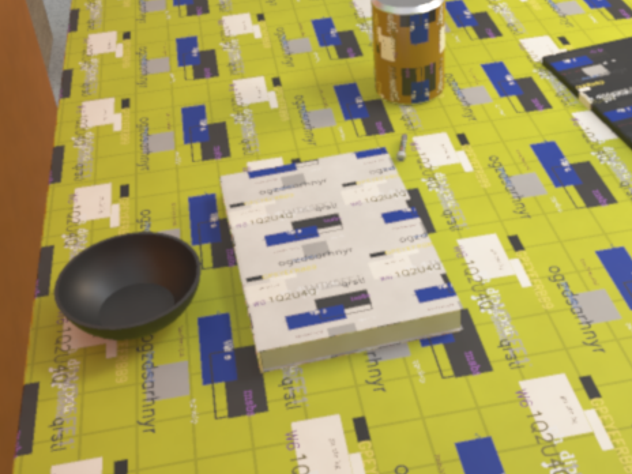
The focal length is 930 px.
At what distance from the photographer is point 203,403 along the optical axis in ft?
2.203

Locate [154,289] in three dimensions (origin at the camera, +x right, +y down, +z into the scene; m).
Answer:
(-0.132, 0.043, 0.766)

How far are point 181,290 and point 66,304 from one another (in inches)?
3.53

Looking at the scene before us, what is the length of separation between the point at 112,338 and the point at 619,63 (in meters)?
0.609

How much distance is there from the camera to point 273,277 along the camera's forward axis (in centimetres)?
73.7

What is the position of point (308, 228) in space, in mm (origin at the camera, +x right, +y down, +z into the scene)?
(-6, -7, 782)

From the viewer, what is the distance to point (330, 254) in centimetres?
75.3

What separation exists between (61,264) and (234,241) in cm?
15.5

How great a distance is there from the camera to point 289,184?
833mm

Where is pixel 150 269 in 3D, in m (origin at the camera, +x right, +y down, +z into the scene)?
(-0.137, 0.026, 0.776)

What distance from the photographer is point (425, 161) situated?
884 millimetres

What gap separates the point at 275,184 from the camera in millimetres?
834

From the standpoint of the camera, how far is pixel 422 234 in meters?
0.762

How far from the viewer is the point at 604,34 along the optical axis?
105.0 cm

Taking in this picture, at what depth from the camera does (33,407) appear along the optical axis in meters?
0.682
